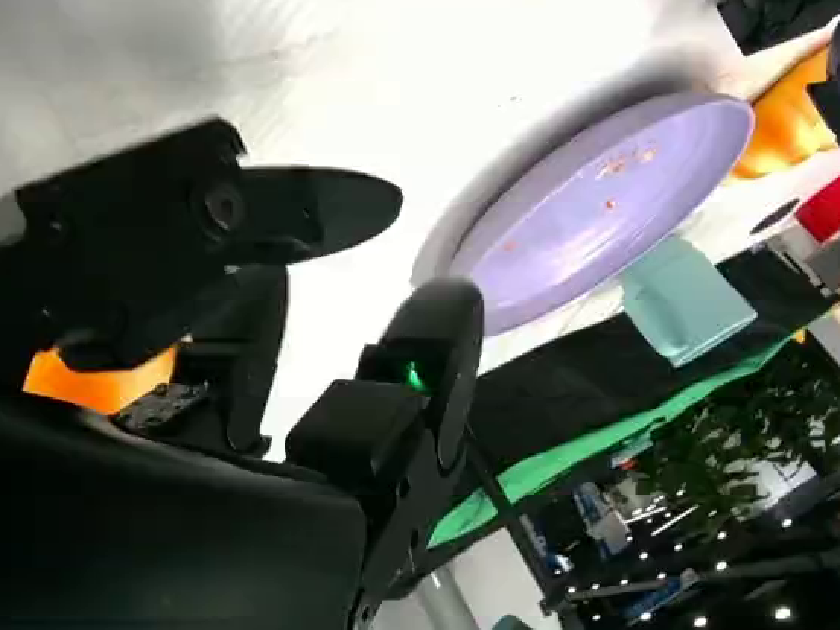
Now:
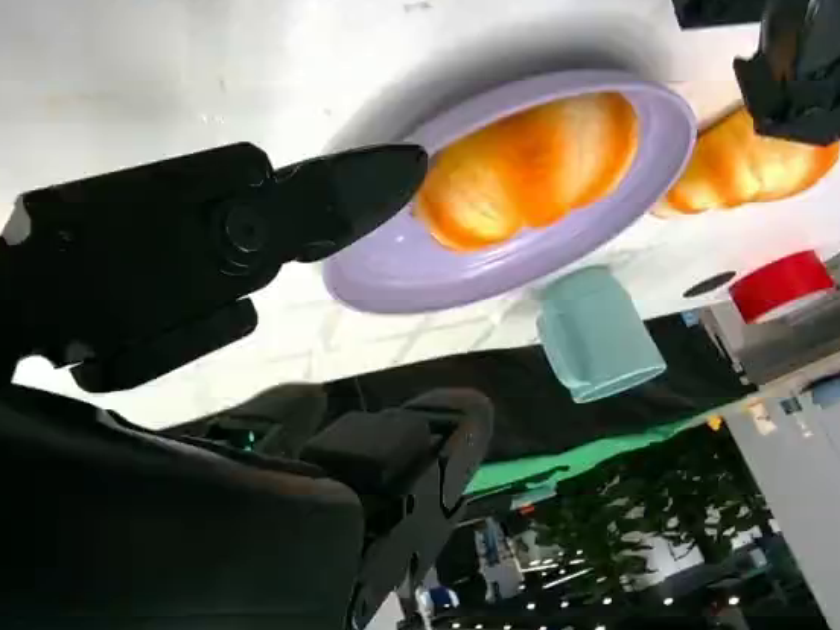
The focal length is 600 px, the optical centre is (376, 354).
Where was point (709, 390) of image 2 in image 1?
[794, 312]
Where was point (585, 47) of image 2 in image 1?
[646, 79]
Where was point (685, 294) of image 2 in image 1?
[752, 231]
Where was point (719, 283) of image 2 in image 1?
[784, 213]
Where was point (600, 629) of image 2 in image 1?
[721, 565]
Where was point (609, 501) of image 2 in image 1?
[703, 436]
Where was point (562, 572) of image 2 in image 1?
[668, 516]
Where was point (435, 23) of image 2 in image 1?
[523, 105]
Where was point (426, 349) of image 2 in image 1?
[521, 345]
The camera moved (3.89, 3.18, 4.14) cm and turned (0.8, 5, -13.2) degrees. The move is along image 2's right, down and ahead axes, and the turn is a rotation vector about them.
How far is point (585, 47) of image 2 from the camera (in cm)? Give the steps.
Same point in image 1: (646, 79)
Lens distortion: small
Corrected for the turn = (646, 79) rotated by (-0.8, -5, 13.2) degrees = (636, 159)
Parallax in y = 159 − 47 = 112 px
Pixels from centre = 159 − 354 = -195 px
Depth = (focal length × move down − pixels from centre × move ahead) ÷ parallax = (600 × 3.18 − (-195) × 4.14) ÷ 112 = (1908 − (-807.3)) ÷ 112 = 2715.3 ÷ 112 = 24.2 cm
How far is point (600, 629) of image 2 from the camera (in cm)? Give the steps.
Same point in image 1: (721, 565)
Lens distortion: small
Corrected for the turn = (721, 565) rotated by (-0.8, -5, 13.2) degrees = (602, 630)
Parallax in x = 602 − 600 = 2 px, too small to triangulate
Depth ≈ 444.2 cm
